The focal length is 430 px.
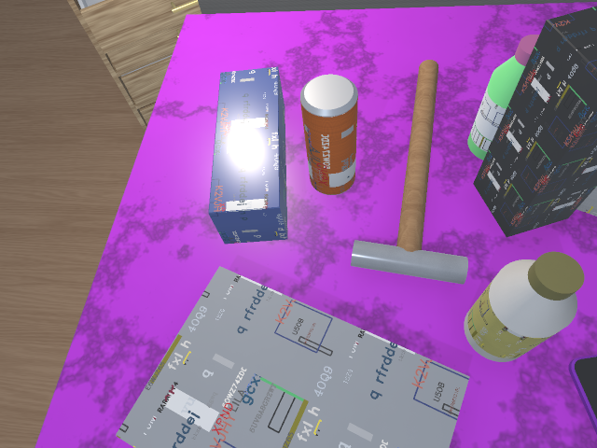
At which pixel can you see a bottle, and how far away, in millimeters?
(524, 306), 300 millimeters

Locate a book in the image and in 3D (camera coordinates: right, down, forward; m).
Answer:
(288, 381), at (-0.008, 0.133, 0.361)

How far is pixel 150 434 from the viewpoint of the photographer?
351mm

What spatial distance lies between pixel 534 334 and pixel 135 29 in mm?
1047

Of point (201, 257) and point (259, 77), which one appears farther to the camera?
point (259, 77)

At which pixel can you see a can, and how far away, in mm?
(330, 132), 396 mm

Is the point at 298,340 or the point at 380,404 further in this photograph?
the point at 298,340

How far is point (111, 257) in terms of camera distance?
1.569 feet

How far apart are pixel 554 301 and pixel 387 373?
0.14 metres

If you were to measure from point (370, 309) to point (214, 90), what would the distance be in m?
0.38

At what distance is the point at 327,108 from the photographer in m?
0.38

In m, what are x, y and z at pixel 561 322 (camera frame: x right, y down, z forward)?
(0.184, 0.069, 0.299)

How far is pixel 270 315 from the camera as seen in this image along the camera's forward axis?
39.2 cm

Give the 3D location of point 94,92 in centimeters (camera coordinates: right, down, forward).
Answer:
(-73.5, -47.3, 153.9)

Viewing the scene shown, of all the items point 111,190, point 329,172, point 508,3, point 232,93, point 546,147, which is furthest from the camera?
point 111,190

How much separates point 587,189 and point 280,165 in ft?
0.96

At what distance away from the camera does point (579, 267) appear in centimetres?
28.1

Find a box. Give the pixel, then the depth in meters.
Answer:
(249, 158), 0.444 meters

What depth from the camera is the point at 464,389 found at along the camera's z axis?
0.34 meters

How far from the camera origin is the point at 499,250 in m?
0.44

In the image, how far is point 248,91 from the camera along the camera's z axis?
1.622 feet
